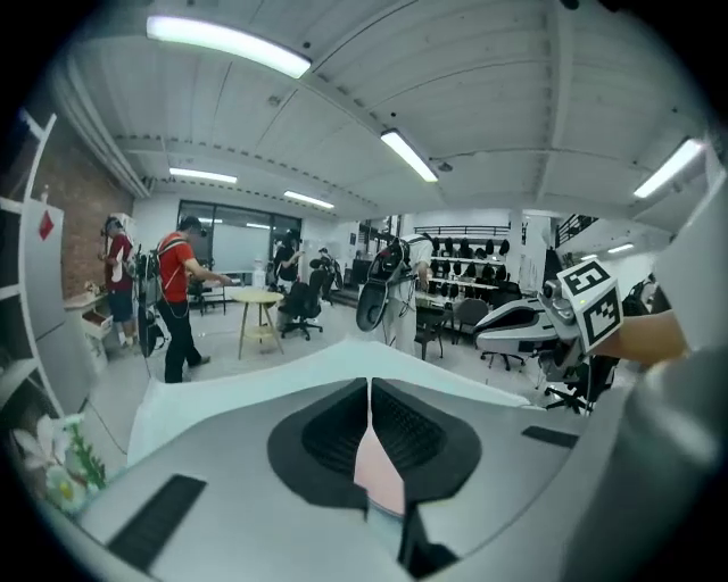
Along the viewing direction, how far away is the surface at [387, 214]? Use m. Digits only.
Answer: 4.584
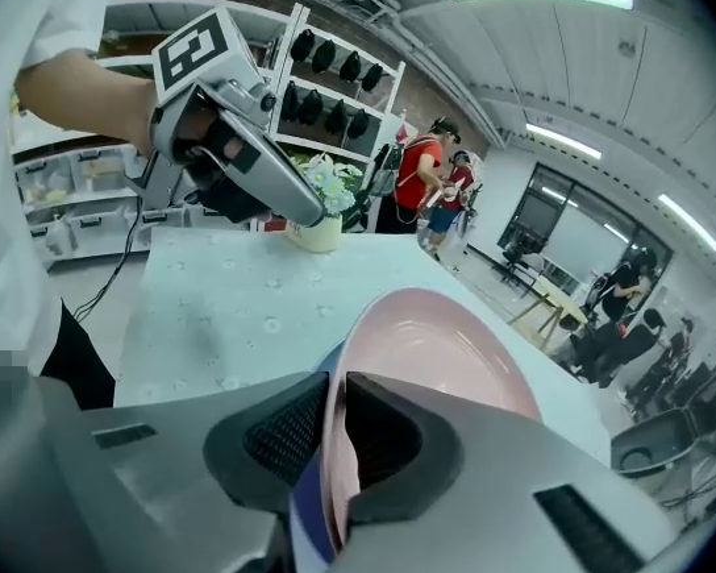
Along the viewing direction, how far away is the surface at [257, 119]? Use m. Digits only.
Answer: 0.128
